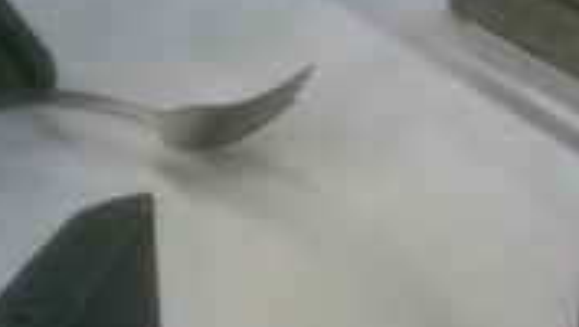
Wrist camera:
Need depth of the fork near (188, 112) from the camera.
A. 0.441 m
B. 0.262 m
B
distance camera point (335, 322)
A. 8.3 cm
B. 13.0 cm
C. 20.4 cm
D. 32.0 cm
C
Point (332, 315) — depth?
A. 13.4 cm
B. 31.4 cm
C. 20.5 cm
C
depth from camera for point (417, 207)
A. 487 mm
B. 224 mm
B
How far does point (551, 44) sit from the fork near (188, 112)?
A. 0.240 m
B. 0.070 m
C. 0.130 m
C
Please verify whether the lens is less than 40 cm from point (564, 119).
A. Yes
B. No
A
